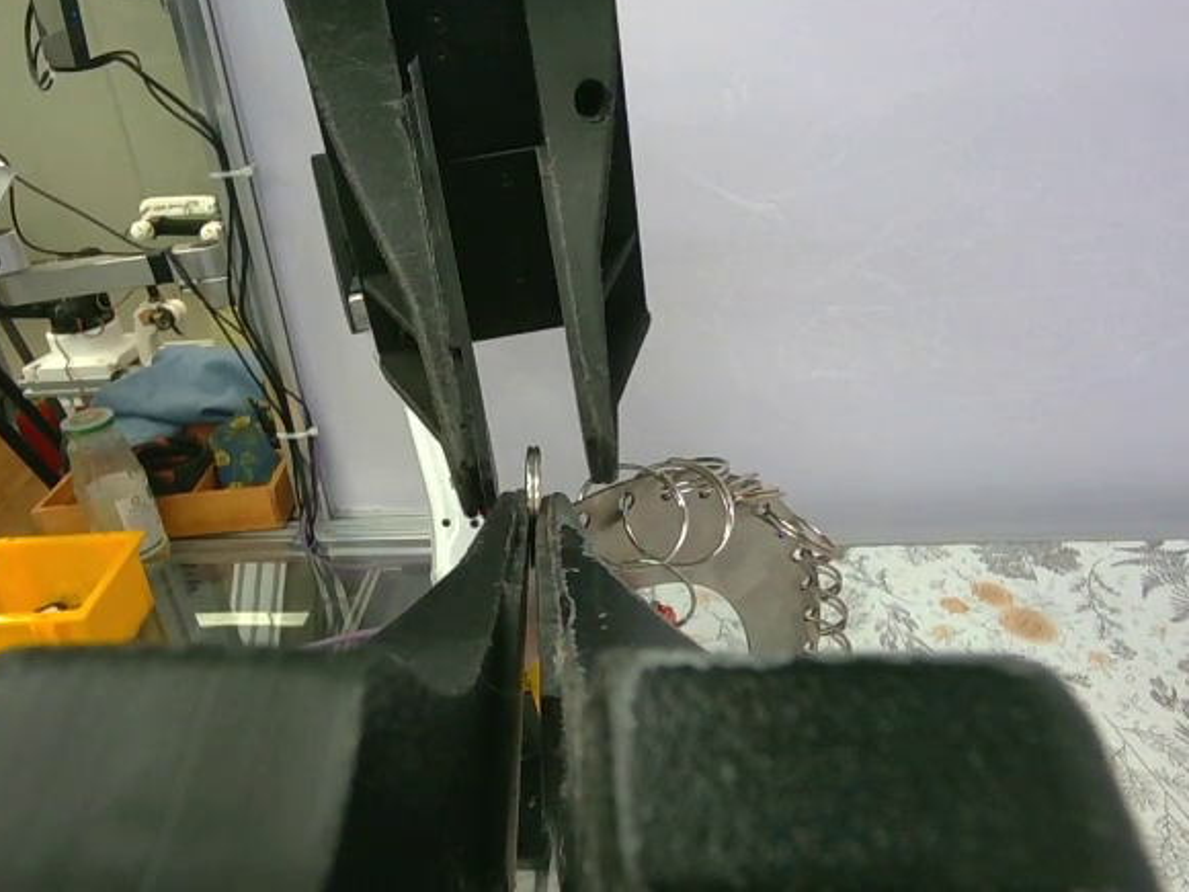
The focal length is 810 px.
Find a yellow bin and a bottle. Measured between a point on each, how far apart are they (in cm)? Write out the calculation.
Yellow bin: pixel (37, 589), depth ≈ 74.7 cm
Bottle: pixel (111, 482), depth ≈ 77.0 cm
Difference across the image ≈ 11.5 cm
Depth difference = 77.0 - 74.7 = 2.3 cm
Distance = √(difference across the image² + depth difference²) = √(11.5² + 2.3²) = 11.7 cm
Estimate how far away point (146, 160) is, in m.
2.26
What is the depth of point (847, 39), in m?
0.64
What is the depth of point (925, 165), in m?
0.67
